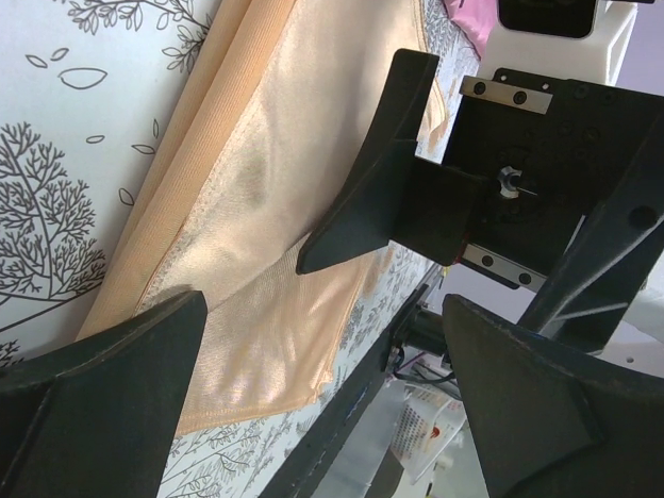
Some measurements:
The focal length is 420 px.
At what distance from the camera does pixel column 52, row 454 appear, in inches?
2.7 in
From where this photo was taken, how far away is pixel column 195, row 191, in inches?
4.9 in
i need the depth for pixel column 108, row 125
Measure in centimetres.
10.1 cm
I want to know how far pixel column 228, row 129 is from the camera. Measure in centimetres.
12.7 cm
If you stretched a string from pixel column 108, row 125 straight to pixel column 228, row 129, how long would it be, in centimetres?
3.5 cm
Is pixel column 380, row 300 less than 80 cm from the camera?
yes
